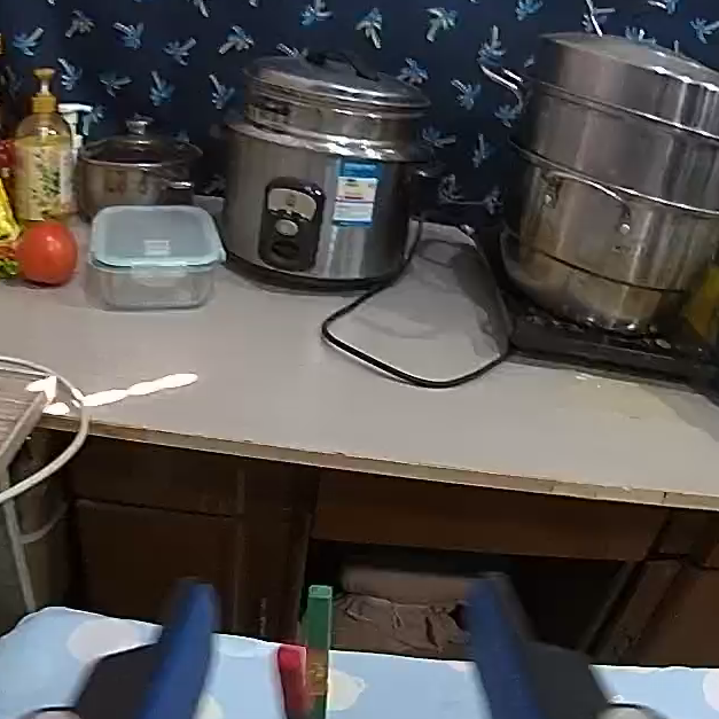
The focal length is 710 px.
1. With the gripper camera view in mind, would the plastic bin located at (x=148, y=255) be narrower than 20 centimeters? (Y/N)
Y
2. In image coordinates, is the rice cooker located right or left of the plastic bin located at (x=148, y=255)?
right
